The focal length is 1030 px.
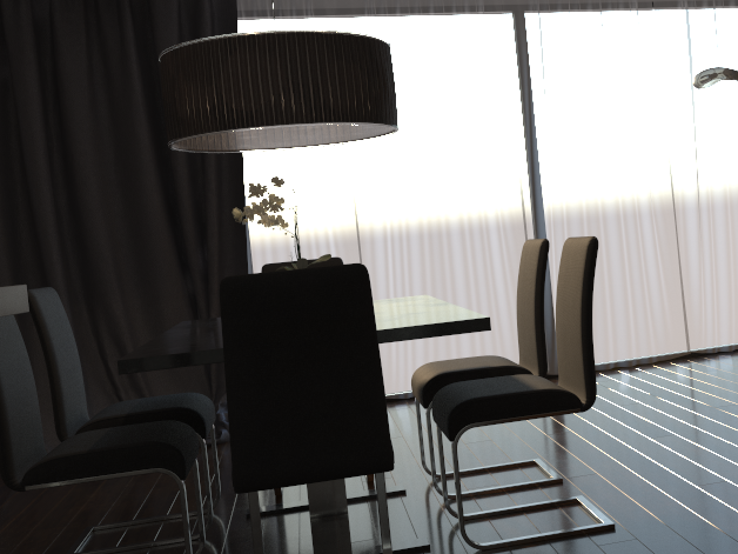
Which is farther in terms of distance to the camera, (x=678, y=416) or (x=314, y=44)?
(x=678, y=416)

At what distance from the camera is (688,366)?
661 cm

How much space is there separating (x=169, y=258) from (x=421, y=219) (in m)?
1.52

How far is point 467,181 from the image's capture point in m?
6.71

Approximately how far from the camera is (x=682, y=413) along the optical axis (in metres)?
5.09

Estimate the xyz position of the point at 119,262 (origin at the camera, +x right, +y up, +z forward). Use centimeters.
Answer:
(-139, 9, 621)

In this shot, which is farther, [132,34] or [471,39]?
[471,39]

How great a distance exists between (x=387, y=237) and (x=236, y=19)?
5.13ft

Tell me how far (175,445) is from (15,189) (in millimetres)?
3280

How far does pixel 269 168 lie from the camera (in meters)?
6.50

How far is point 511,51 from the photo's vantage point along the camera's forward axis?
264 inches

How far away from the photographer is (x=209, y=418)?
13.5 feet

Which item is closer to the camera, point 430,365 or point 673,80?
point 430,365

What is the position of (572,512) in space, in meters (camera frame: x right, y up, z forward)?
(0.71, -0.83, 3.61)

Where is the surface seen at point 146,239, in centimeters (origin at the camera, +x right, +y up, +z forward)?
(-124, 22, 620)

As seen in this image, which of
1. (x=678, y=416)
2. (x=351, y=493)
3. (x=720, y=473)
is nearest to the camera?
(x=720, y=473)

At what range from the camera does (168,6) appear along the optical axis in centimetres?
614

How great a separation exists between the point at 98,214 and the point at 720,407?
141 inches

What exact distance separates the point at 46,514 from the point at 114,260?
71.4 inches

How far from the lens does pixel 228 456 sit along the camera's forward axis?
5.51 meters

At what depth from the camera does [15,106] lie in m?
6.03

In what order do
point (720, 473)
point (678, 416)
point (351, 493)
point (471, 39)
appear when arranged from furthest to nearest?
point (471, 39) → point (678, 416) → point (351, 493) → point (720, 473)

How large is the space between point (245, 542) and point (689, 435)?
2018mm
